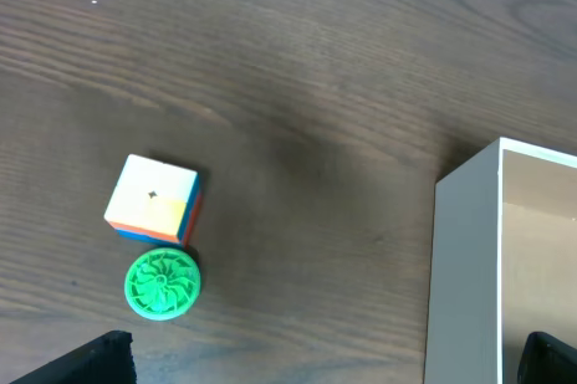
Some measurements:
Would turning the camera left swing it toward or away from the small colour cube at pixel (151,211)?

Toward

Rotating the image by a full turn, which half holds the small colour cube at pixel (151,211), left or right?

Left

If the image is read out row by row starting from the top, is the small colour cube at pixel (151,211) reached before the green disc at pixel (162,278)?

Yes

